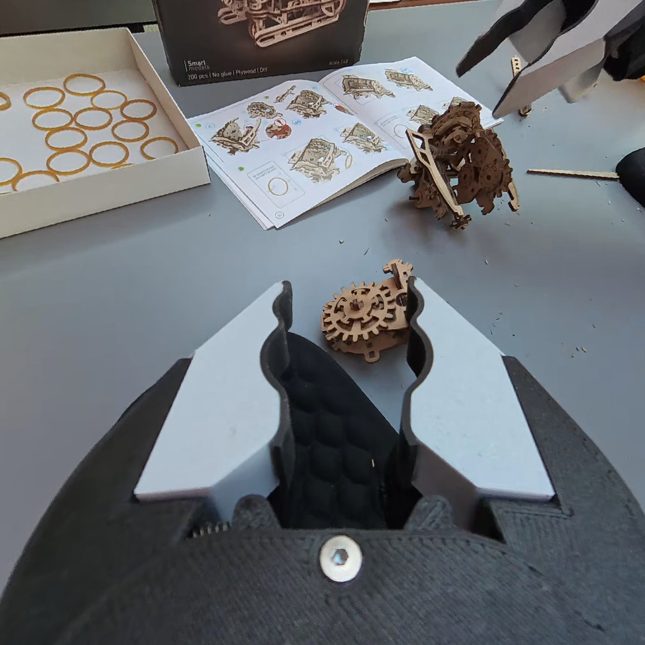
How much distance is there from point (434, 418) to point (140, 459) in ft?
0.195

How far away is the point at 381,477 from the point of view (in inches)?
6.74

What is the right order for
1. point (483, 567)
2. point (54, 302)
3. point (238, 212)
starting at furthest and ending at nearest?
point (238, 212), point (54, 302), point (483, 567)

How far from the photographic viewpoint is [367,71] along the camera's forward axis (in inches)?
14.58

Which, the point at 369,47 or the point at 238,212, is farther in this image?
the point at 369,47

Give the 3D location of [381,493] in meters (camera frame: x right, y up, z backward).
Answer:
(0.030, -0.081, -0.168)

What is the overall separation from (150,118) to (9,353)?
0.218 m

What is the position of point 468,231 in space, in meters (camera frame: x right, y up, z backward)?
(0.124, 0.076, -0.282)

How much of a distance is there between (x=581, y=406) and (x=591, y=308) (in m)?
0.086

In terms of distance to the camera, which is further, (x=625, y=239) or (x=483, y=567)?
(x=625, y=239)

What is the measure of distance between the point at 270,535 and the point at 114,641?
21mm

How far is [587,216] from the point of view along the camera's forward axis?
0.304 metres

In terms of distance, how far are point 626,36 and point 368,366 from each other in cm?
24.3

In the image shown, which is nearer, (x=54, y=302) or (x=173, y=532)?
(x=173, y=532)

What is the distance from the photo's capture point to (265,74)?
14.05 inches

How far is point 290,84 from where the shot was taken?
1.107 ft

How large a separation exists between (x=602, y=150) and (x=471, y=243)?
0.243 meters

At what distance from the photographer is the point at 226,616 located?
47mm

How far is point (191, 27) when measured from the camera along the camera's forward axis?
299 mm

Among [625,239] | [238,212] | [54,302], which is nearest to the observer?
[54,302]

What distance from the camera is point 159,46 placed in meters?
0.366

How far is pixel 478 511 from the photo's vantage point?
0.061 metres

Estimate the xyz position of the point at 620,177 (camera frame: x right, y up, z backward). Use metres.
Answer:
(0.311, 0.150, -0.333)
